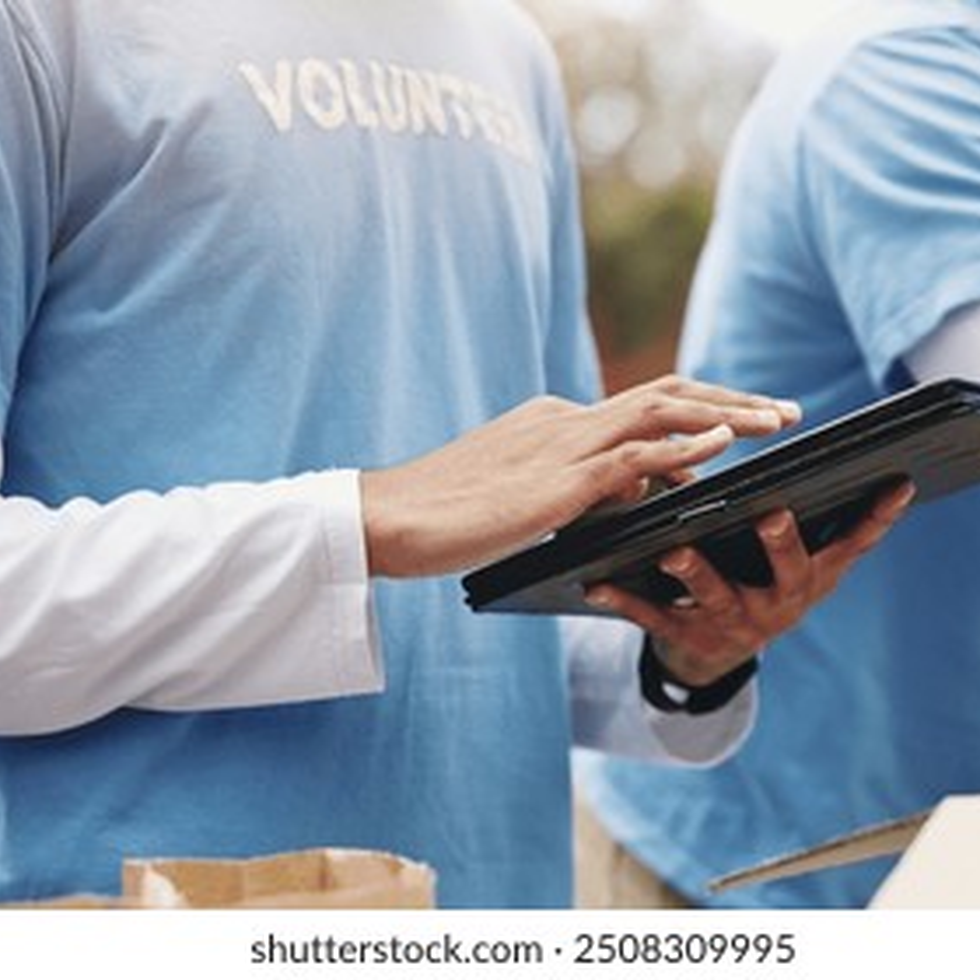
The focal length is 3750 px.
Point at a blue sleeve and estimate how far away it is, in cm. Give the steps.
Location: (939, 187)
Endpoints: (911, 33), (964, 306)
Size in pixels = √((964 - 911)² + (306 - 33)²) = 278 px
Actual size ≈ 14.4 cm
Distance from the camera = focal length · actual size / size in pixels = 3750 · 14.4 / 278 = 194.2 cm
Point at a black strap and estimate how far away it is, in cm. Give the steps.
Location: (684, 691)
Endpoints: (638, 680), (743, 687)
Size in pixels = √((743 - 638)² + (687 - 680)²) = 105 px
Actual size ≈ 5.1 cm
Distance from the camera = focal length · actual size / size in pixels = 3750 · 5.1 / 105 = 182.1 cm
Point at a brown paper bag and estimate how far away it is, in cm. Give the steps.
Location: (281, 883)
Endpoints: (124, 883), (432, 880)
Size in pixels = √((432 - 124)² + (883 - 880)²) = 308 px
Actual size ≈ 10.9 cm
Distance from the camera = focal length · actual size / size in pixels = 3750 · 10.9 / 308 = 132.7 cm
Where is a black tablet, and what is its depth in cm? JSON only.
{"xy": [785, 477], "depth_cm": 150.9}
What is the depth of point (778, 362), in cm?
208.8
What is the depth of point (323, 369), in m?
1.63
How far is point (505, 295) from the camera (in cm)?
174.8
